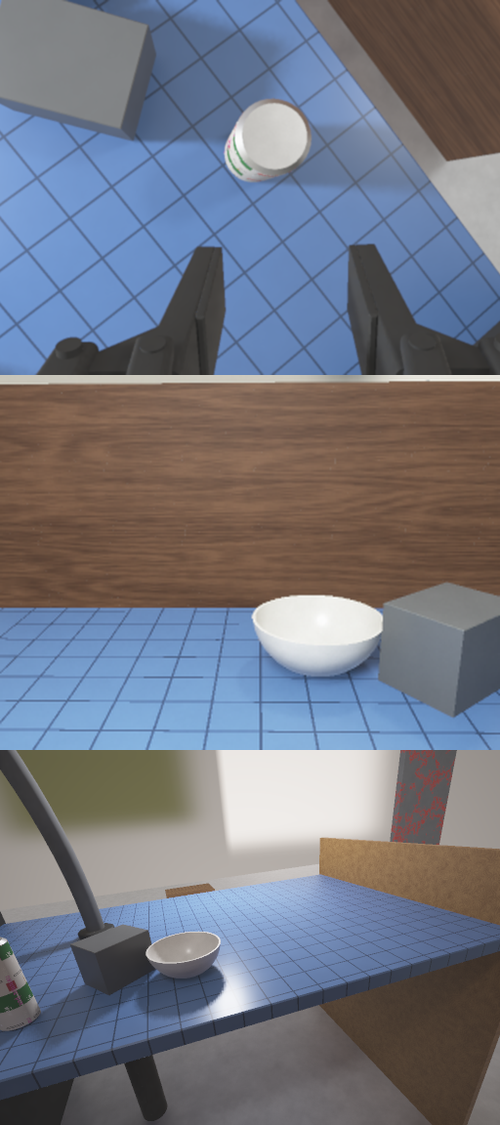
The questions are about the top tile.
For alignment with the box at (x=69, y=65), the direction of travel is left.
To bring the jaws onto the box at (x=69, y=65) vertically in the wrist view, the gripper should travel 3.1 cm up.
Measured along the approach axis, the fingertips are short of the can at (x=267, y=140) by 22.2 cm.
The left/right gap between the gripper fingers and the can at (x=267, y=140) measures 1.0 cm to the left.
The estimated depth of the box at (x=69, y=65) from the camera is 38.9 cm.
